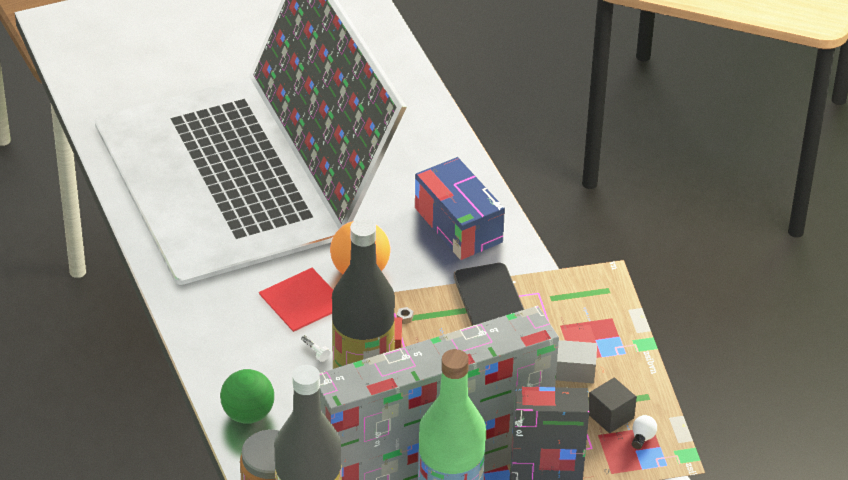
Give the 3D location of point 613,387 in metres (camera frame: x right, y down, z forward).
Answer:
(0.235, 0.183, 3.116)

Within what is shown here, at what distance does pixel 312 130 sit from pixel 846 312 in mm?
1283

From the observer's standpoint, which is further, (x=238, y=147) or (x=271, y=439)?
(x=238, y=147)

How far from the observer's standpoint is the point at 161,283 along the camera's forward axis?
3.294 meters

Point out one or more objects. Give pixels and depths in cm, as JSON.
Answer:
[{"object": "bottle", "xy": [452, 428], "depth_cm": 283.2}, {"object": "cube", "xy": [612, 405], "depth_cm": 309.5}]

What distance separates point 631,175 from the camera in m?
4.560

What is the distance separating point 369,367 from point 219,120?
71.0 cm

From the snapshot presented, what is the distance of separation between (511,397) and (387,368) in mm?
171

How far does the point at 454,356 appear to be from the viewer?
2793 mm

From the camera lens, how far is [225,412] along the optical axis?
10.172 ft

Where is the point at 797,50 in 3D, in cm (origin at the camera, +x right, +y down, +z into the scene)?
(71.8, -36.4, 482.5)

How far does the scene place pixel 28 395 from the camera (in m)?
4.146

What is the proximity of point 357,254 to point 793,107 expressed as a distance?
1931 mm

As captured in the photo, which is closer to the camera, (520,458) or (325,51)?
(520,458)

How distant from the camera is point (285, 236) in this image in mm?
3345

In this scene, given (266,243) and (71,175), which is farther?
(71,175)

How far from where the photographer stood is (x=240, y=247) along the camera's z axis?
332.8 cm

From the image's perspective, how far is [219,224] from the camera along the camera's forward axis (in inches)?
132.25
